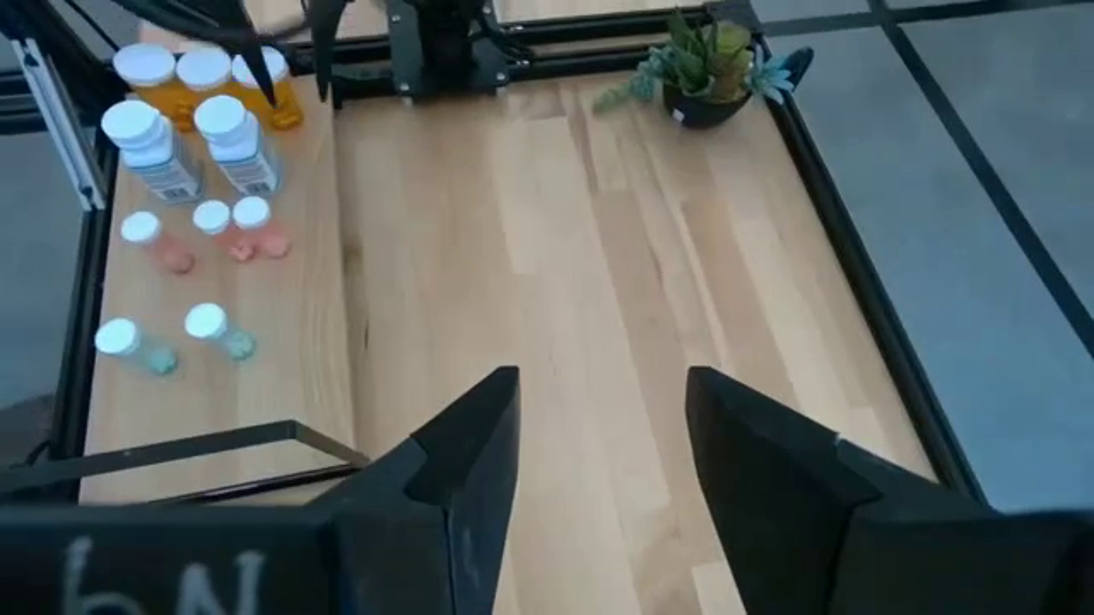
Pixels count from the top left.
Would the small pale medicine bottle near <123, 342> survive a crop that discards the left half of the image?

no

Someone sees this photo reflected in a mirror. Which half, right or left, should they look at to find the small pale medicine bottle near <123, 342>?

right

